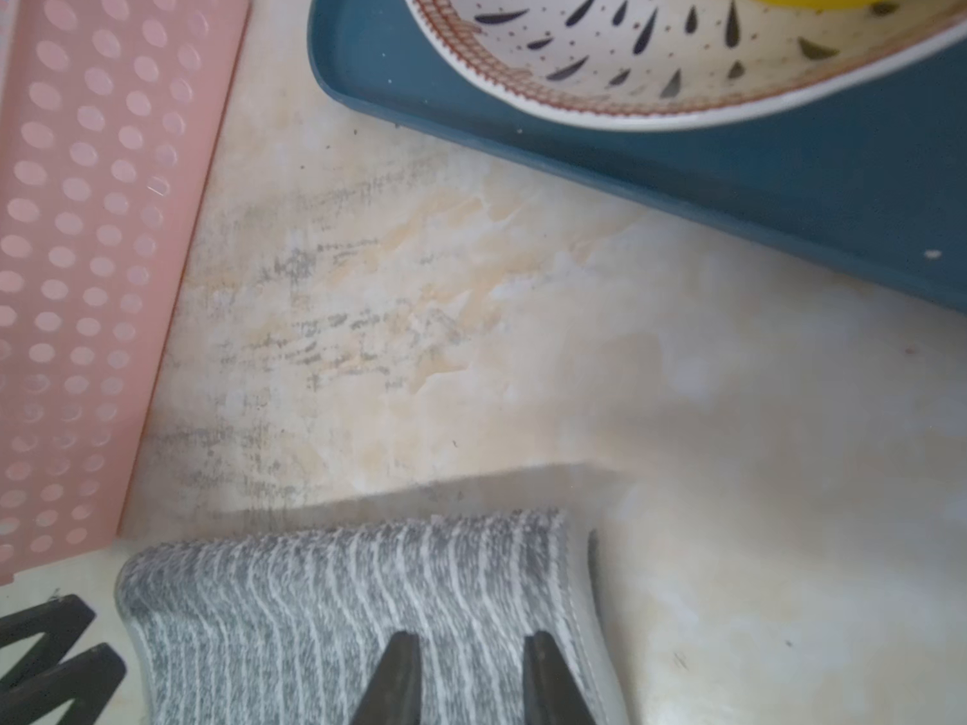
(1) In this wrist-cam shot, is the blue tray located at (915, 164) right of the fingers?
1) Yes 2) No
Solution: 1)
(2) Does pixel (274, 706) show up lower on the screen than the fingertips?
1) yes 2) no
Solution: 1)
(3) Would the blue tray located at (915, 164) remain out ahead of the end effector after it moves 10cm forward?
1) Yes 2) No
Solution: 2)
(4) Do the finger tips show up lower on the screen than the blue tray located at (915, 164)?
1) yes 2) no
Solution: 1)
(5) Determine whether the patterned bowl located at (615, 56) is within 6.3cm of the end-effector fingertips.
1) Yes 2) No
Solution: 2)
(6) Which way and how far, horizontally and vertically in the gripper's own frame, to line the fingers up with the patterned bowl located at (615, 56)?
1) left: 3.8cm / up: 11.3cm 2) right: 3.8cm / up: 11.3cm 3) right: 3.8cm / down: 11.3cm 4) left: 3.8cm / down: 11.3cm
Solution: 2)
